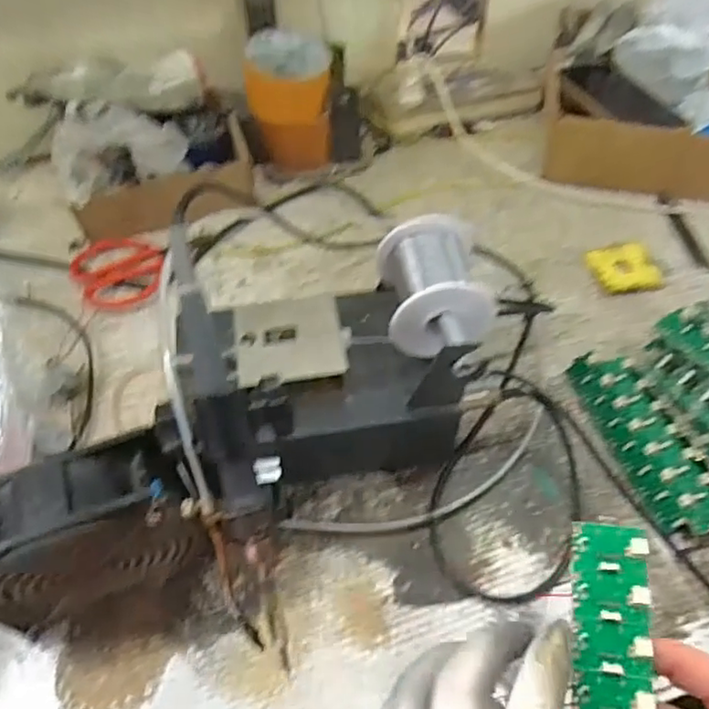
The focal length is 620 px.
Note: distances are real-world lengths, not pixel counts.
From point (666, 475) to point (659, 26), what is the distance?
17.57 inches

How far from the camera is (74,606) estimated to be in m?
0.367

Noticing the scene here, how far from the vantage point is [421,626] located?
1.232ft

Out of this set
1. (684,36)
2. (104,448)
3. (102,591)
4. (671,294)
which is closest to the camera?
(104,448)

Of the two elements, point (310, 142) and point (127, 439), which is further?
point (310, 142)

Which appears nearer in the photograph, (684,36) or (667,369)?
(667,369)

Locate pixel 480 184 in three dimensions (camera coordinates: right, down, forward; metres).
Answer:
(0.126, -0.171, 0.616)

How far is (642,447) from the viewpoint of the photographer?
1.395ft

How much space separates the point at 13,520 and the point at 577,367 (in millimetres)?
387

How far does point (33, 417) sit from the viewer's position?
42.5 centimetres

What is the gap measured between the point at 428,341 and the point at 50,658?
294 millimetres

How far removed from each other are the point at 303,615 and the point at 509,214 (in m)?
0.403

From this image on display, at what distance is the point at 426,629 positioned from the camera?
14.73 inches

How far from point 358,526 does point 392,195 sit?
13.33 inches

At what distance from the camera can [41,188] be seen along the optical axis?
24.52 inches

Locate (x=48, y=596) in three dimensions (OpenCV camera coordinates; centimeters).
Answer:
(-16.6, 13.1, 33.4)

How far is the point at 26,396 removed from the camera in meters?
0.426

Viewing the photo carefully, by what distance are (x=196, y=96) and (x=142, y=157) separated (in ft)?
0.284

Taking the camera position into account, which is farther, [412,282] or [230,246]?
[230,246]

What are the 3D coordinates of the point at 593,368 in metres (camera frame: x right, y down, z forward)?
(0.180, 0.011, 0.465)

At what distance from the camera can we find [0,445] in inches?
15.52

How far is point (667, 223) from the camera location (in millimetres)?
581

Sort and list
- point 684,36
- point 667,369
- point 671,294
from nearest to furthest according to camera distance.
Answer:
point 667,369 → point 671,294 → point 684,36
